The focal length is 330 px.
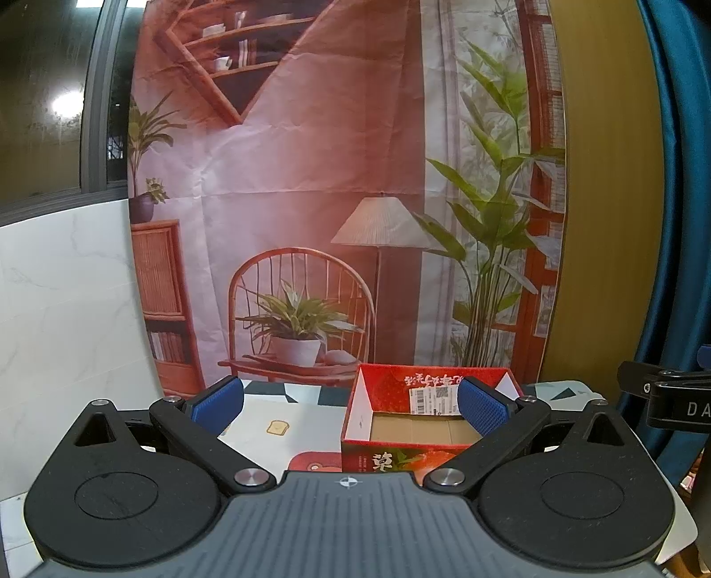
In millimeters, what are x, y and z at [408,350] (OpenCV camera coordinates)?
(161, 137, 888)

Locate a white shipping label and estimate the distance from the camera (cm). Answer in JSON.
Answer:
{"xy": [433, 400], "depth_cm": 63.5}

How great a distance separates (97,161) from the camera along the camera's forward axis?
921 mm

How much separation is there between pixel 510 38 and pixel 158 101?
3.235 ft

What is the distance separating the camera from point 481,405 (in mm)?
115

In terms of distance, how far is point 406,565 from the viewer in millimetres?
38

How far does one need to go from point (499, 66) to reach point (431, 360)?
816 mm

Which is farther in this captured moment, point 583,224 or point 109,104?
point 109,104

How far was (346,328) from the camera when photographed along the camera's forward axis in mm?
880

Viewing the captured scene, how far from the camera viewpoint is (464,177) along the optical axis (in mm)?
725

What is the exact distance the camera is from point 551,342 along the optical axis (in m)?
0.825

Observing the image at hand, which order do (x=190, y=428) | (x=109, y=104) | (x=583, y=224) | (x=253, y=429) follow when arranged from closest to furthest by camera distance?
(x=190, y=428) → (x=253, y=429) → (x=583, y=224) → (x=109, y=104)

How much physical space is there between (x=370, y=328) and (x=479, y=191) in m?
0.451

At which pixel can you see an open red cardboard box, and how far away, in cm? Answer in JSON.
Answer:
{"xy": [387, 458], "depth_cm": 42.9}

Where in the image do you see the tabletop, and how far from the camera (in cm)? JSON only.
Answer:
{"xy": [307, 418], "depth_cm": 66.7}

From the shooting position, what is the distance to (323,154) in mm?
741

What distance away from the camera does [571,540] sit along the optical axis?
0.035m

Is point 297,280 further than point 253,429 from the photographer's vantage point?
Yes

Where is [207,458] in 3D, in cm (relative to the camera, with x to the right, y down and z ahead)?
(-3.3, 3.7, 6.6)

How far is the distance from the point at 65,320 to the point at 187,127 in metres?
0.754
